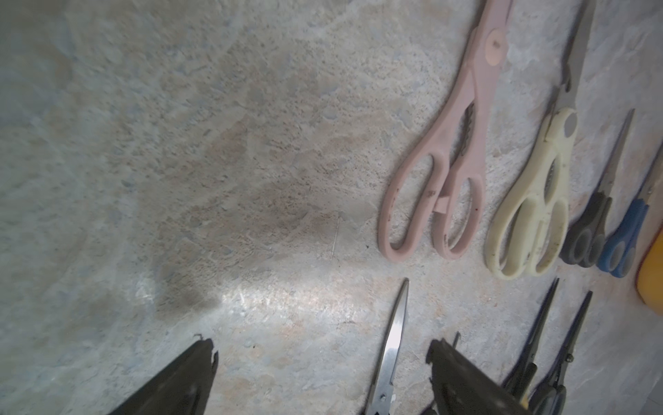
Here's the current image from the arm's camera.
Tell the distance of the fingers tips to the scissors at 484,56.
16.2 centimeters
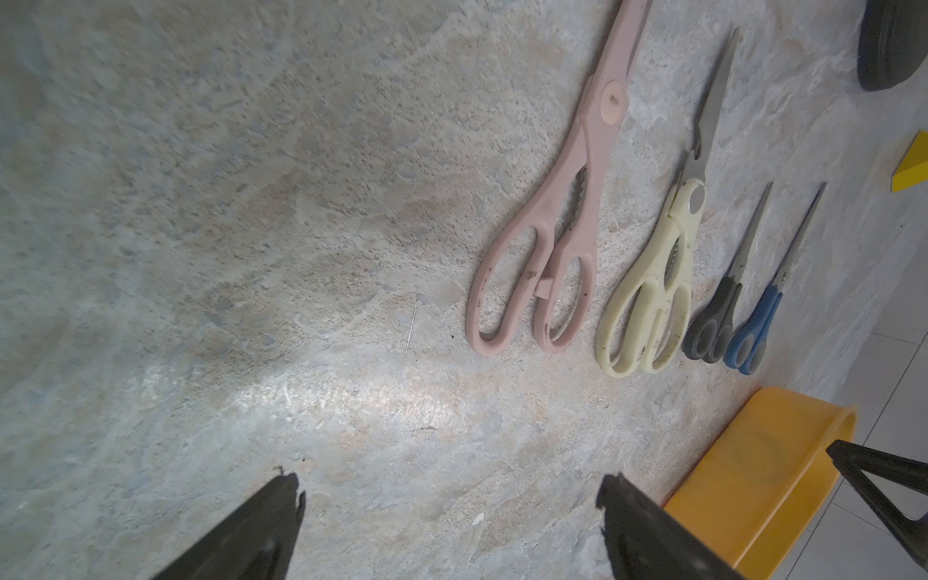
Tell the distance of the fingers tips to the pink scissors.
14.2 centimeters
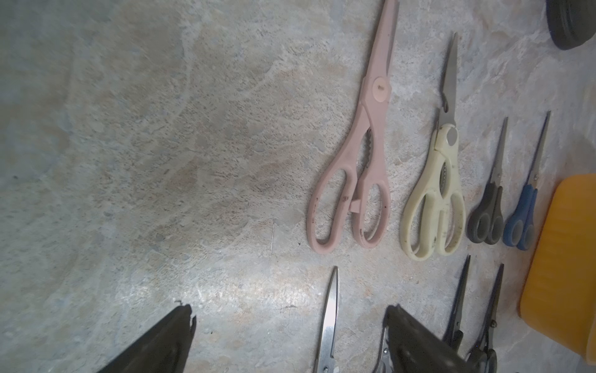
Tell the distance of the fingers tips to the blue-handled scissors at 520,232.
33.9 centimeters
